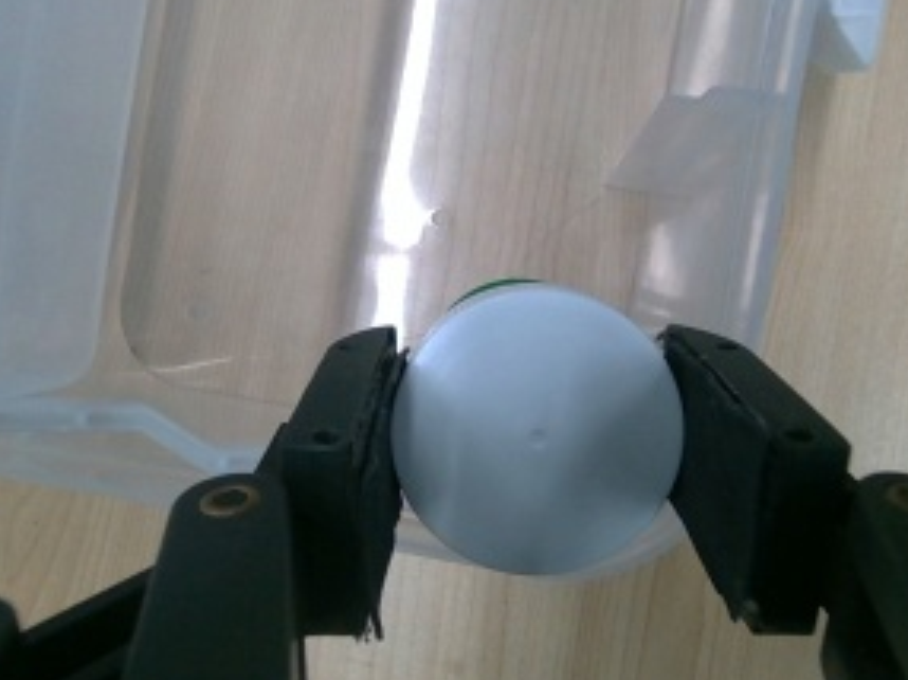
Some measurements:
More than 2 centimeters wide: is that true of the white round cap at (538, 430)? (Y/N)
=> Y
